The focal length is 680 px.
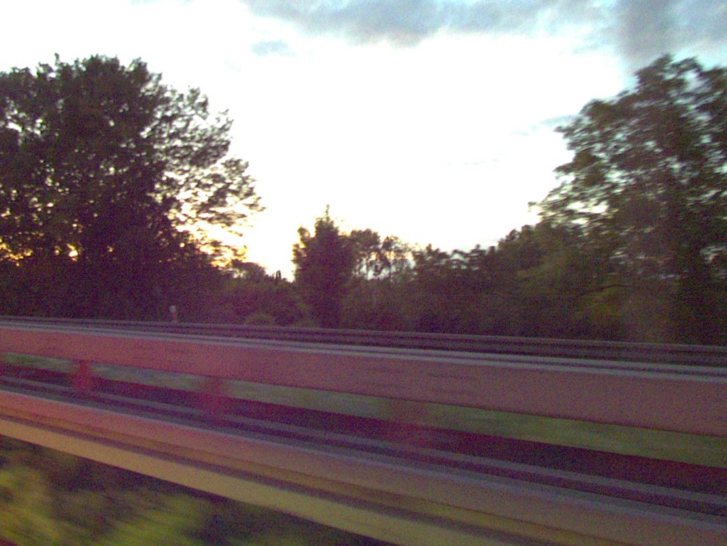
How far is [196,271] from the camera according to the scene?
2762 cm

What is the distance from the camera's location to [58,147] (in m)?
26.7

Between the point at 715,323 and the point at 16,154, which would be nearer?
the point at 715,323

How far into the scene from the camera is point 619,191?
31.4m

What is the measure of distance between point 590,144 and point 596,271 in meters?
5.13

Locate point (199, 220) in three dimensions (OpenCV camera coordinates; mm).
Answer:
(-6610, -2043, 26678)

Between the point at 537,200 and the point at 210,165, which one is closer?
the point at 210,165

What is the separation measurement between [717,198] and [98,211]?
24.7m

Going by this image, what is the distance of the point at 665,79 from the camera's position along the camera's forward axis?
3.75m

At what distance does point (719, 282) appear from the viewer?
30712 millimetres

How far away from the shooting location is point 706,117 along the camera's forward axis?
106 ft

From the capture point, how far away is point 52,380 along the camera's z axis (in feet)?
29.5

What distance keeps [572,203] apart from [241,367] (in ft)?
72.4

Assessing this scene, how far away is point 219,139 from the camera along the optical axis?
26343 mm

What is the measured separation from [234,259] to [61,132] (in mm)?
9427

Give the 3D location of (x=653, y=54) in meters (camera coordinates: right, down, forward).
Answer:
(1.46, -1.09, 3.80)

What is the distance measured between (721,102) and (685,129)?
1.59 m

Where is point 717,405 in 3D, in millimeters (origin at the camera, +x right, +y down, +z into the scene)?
(5130, 1902, 11096)

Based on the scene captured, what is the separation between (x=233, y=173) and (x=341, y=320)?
1149cm

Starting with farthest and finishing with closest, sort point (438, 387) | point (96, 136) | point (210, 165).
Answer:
point (210, 165)
point (96, 136)
point (438, 387)

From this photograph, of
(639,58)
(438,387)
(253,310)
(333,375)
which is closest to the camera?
(639,58)

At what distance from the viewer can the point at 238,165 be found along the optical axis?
2895 cm

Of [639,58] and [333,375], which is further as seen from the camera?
[333,375]
